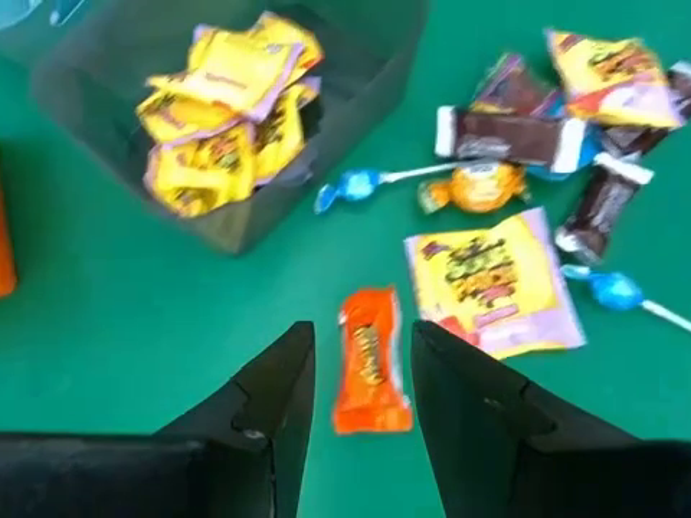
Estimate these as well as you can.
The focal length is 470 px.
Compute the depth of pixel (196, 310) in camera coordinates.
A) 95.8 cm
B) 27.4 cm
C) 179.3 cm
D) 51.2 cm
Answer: B
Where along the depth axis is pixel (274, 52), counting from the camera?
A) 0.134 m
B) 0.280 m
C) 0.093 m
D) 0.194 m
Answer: B
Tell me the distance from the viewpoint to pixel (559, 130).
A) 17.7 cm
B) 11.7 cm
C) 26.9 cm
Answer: C
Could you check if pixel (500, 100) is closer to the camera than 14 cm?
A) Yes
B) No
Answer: B
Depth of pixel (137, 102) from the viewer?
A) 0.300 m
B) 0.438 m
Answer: A
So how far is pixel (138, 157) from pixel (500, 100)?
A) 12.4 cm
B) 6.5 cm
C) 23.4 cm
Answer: C
